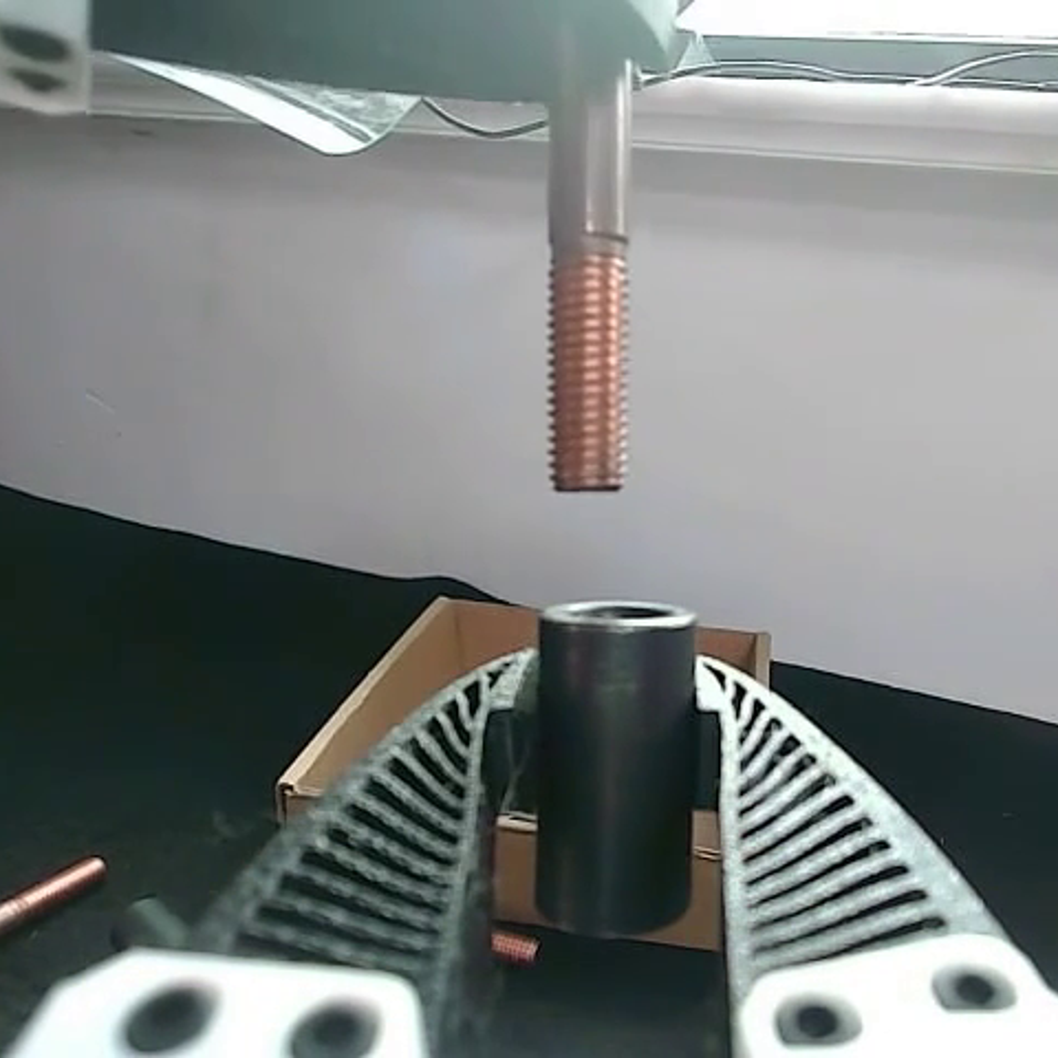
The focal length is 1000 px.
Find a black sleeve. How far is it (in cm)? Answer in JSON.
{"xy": [613, 759], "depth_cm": 12.3}
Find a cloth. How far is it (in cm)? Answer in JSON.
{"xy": [144, 706], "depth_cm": 47.7}
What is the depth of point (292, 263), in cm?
56.9
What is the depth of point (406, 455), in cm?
57.6
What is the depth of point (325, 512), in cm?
61.0
